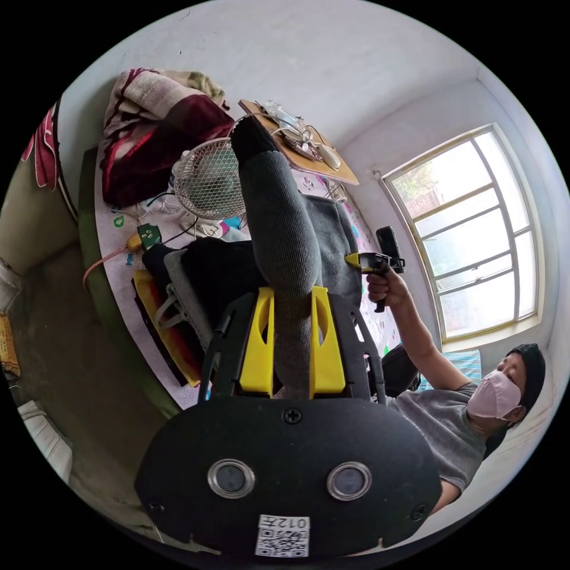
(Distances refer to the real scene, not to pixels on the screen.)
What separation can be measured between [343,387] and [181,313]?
315 millimetres

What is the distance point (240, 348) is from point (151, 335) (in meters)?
0.474

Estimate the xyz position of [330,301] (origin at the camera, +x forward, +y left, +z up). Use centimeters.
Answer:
(10.7, -2.8, -0.8)

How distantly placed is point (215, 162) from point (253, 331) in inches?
17.12

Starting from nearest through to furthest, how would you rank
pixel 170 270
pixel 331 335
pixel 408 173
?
pixel 331 335, pixel 170 270, pixel 408 173

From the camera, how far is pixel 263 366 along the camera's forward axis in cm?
6.9

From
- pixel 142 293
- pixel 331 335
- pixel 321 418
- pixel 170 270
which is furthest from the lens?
pixel 142 293

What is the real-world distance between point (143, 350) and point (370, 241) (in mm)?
2208

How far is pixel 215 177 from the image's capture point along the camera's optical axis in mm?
346

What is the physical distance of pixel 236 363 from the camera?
2.71 inches

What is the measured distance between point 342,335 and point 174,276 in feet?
0.967

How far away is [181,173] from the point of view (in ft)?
0.976

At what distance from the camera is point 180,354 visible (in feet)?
1.274

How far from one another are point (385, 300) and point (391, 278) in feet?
0.170

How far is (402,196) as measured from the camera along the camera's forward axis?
5.551 ft

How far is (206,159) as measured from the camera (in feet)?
0.984

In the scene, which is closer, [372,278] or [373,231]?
[372,278]

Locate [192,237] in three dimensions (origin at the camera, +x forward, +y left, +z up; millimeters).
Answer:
(527, 344, 185)

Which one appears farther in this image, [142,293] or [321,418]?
[142,293]

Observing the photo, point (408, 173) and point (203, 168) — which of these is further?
point (408, 173)

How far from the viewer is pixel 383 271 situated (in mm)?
296

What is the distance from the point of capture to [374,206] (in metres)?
1.840

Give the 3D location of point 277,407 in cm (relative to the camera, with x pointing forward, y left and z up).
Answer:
(4.9, 0.4, -4.1)
